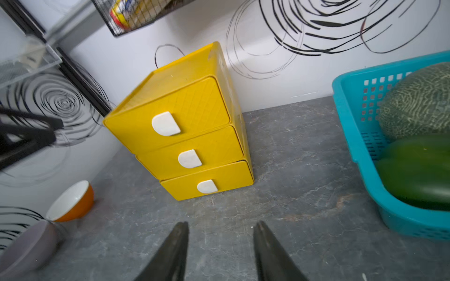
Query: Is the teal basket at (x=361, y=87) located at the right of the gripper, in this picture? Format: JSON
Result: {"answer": true}
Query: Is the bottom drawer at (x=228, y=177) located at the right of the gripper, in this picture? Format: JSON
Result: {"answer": true}
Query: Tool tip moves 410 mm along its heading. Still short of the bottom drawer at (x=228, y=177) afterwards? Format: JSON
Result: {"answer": false}
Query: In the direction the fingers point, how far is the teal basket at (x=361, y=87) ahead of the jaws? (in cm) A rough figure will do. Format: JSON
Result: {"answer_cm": 24}
